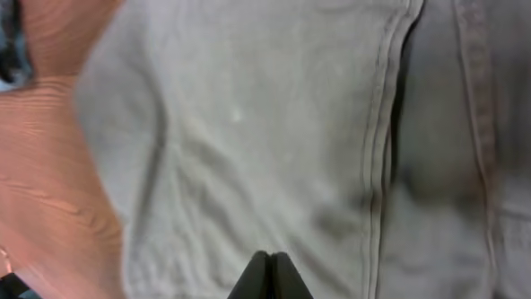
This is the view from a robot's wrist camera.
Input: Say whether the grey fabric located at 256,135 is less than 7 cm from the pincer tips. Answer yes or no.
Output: no
